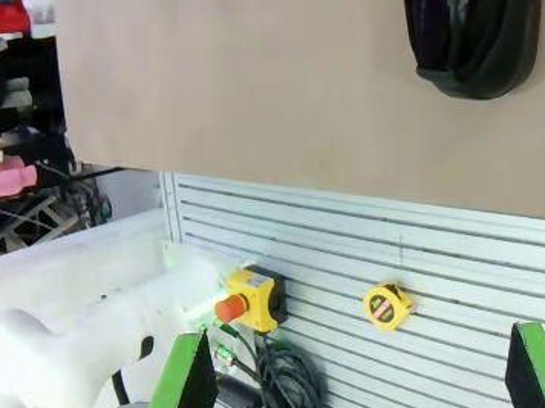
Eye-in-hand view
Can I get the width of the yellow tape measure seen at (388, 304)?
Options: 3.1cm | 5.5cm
5.5cm
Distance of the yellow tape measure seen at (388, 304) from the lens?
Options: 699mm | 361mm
699mm
